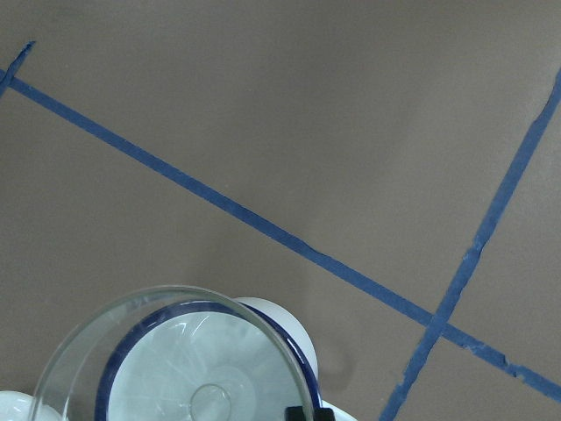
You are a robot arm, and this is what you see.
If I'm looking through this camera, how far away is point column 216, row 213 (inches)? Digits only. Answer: 12.0
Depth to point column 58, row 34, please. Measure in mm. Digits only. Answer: 347
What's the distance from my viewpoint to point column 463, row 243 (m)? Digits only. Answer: 0.279
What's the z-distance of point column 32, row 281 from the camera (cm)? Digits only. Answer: 31.9
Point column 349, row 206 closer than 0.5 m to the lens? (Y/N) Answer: Y.
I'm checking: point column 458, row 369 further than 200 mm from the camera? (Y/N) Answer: Y.
